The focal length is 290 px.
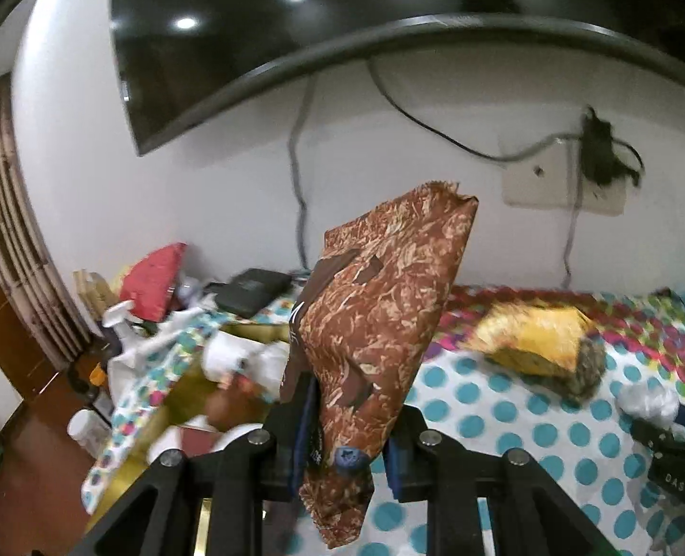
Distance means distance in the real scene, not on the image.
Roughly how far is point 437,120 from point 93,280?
0.631 meters

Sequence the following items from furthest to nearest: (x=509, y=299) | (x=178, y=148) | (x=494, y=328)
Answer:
(x=178, y=148) → (x=509, y=299) → (x=494, y=328)

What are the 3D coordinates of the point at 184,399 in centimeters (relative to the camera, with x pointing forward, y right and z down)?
(25.9, -16.9, 12.6)

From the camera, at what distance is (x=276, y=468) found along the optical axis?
2.51 inches

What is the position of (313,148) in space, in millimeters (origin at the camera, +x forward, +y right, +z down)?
(375, -40, -179)

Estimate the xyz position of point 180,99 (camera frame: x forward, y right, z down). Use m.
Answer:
(0.287, -0.208, -0.238)

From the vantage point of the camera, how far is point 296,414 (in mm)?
86

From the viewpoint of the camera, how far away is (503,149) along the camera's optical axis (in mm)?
278

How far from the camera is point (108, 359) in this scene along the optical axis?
44.2 centimetres

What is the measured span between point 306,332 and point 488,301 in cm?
30.9

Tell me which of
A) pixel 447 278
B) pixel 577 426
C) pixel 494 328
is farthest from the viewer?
pixel 494 328

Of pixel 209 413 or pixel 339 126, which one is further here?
pixel 339 126

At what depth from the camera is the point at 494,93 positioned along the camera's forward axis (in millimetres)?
249

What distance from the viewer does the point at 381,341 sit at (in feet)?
0.268

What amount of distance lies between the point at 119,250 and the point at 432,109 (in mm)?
966

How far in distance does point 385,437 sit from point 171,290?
22.84 inches

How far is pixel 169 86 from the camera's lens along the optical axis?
0.282 meters

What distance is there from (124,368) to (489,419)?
20.42 inches

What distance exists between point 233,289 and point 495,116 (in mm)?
461

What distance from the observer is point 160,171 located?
50.3 centimetres

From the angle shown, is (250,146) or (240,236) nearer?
(250,146)

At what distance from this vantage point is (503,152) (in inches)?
11.00

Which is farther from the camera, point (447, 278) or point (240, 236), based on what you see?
point (240, 236)
